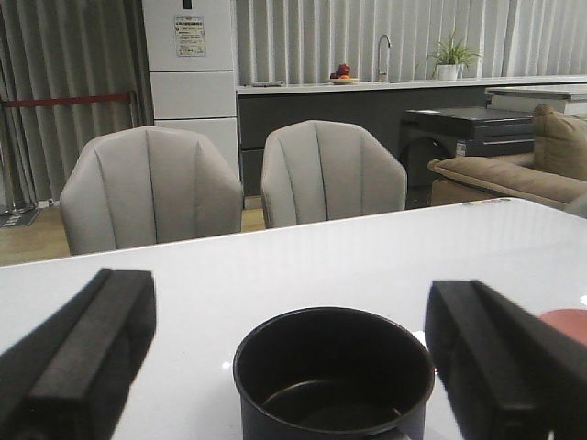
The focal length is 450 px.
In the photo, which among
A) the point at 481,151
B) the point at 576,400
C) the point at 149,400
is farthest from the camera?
the point at 481,151

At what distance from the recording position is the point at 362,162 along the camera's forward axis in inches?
57.39

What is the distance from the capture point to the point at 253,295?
67.3cm

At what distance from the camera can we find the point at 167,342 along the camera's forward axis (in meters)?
0.562

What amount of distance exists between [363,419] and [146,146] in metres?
1.091

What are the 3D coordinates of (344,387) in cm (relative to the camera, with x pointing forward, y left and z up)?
(46.7, -5.2, -19.4)

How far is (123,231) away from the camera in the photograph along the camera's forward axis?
127.8 centimetres

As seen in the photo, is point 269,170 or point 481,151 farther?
point 481,151

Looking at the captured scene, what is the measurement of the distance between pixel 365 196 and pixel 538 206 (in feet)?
1.712

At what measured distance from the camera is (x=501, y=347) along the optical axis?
8.6cm

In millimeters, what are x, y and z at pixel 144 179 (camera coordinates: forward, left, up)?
(1315, 437, 59)

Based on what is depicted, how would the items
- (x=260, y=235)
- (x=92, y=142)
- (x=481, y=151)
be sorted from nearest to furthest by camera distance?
(x=260, y=235) < (x=92, y=142) < (x=481, y=151)

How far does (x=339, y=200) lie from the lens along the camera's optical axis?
4.818ft

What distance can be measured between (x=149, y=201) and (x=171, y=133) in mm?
213

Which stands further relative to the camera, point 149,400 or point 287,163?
point 287,163

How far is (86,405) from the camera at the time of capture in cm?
7.3

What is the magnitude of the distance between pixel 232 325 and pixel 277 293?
0.341 ft

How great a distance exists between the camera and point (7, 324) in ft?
1.994

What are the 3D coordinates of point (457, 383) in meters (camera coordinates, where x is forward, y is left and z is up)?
(0.090, -0.032, -0.036)

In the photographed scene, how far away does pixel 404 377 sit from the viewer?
41.4cm

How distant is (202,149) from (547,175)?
1182 mm

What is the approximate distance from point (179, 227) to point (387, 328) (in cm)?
101.0

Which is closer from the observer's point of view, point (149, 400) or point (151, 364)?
point (149, 400)
